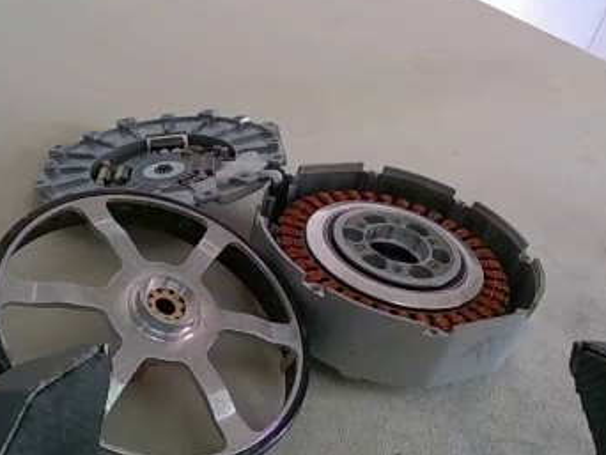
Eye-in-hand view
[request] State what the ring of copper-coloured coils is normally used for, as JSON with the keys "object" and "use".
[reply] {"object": "ring of copper-coloured coils", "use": "creating a magnetic field when current flows, to turn a motor"}
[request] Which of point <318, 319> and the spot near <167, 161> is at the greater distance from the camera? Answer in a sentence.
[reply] The spot near <167, 161> is the farther one.
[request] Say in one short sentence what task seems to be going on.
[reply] An electric motor seems to be being taken apart or put together.
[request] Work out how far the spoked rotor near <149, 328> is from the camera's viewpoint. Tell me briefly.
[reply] 6 inches, roughly.
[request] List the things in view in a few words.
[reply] Spoked wheel-like part, round housing with copper coils, grey finned cover, gripper fingers
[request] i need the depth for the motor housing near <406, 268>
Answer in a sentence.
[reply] Its depth is about 9 inches.
